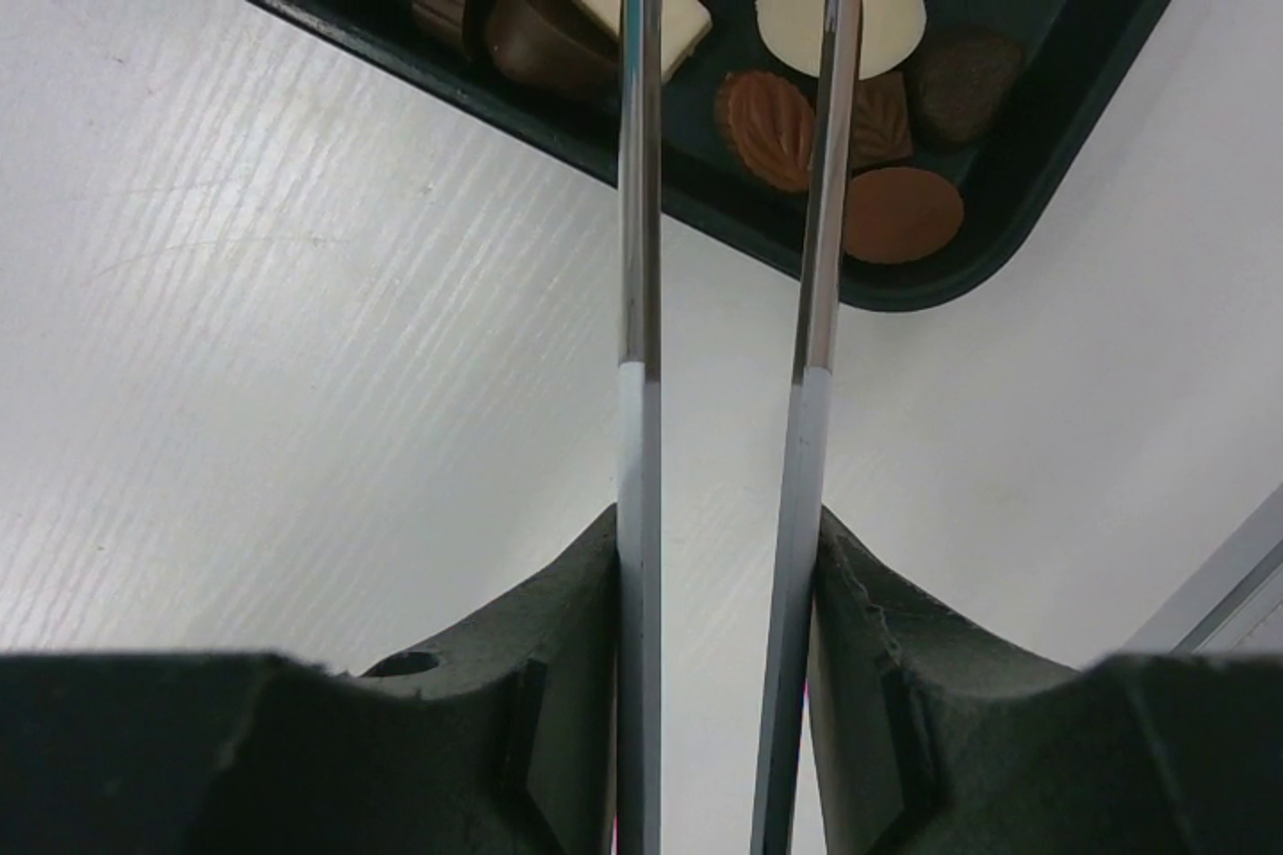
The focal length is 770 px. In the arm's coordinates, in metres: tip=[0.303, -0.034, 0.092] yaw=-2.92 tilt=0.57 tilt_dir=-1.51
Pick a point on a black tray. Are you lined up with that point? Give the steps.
Black tray: at (1082, 36)
Where the gripper would land: (690, 396)
Offset right in the image ~ 0.100 m
Offset up in the image ~ 0.096 m
Image right, in the arm's axes = (cos(yaw), sin(yaw)) = (cos(-2.92), sin(-2.92)) = (-0.976, -0.220)
Image up, in the arm's axes = (-sin(yaw), cos(yaw)) = (0.220, -0.976)
Move = offset right * image right + offset up * image up = 0.100 * (-0.976, -0.220) + 0.096 * (0.220, -0.976) = (-0.076, -0.116) m
Target = tip + move = (0.303, -0.034) + (-0.076, -0.116) = (0.227, -0.150) m
Length of the move = sqrt((-0.076)**2 + (-0.116)**2) = 0.139 m
Lined up (within 0.02 m)? 0.139 >= 0.02, so no
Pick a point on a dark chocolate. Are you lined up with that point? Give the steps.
Dark chocolate: at (966, 61)
Where the gripper would land: (690, 396)
Offset right in the image ~ 0.068 m
Offset up in the image ~ 0.089 m
Image right, in the arm's axes = (cos(yaw), sin(yaw)) = (cos(-2.92), sin(-2.92)) = (-0.976, -0.220)
Image up, in the arm's axes = (-sin(yaw), cos(yaw)) = (0.220, -0.976)
Move = offset right * image right + offset up * image up = 0.068 * (-0.976, -0.220) + 0.089 * (0.220, -0.976) = (-0.047, -0.102) m
Target = tip + move = (0.303, -0.034) + (-0.047, -0.102) = (0.256, -0.136) m
Length of the move = sqrt((-0.047)**2 + (-0.102)**2) = 0.112 m
Lined up (within 0.02 m)? 0.112 >= 0.02, so no
